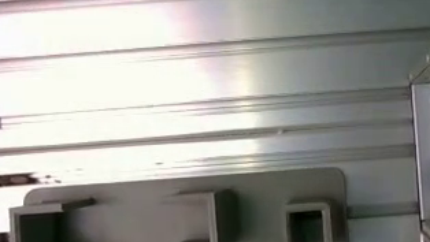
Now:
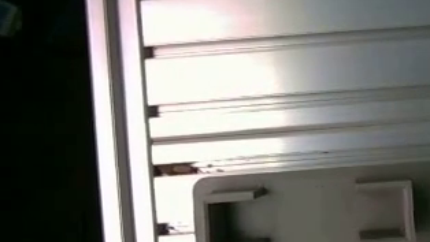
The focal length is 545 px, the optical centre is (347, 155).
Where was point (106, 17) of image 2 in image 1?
out of view
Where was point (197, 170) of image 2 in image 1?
[36, 180]
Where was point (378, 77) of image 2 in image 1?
[206, 90]
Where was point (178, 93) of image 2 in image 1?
[13, 106]
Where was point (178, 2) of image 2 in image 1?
[13, 17]
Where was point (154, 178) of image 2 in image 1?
out of view
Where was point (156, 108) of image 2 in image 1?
out of view
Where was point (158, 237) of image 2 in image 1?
out of view
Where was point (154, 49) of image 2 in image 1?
out of view
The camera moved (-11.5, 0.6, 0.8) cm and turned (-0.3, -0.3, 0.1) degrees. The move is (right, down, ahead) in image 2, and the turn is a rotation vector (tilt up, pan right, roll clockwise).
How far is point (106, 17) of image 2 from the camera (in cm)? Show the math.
In image 1: out of view, so can't triangulate
Estimated depth ≈ 36.3 cm
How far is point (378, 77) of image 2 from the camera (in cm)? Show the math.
In image 1: (206, 90)
Lens distortion: small
Corrected for the turn = (206, 90) rotated by (0.3, 0.3, -0.1) degrees = (209, 87)
Disparity in x = 209 - 378 = -169 px
Pixels from centre = 209 - 347 = -138 px
Depth = (focal length * move right - pixels from centre * move ahead) / disparity = (545 * (-11.5) - (-138) * 0.8) / (-169) = (-6267.5 - (-110.4)) / (-169) = -6157.1 / (-169) = 36.4 cm
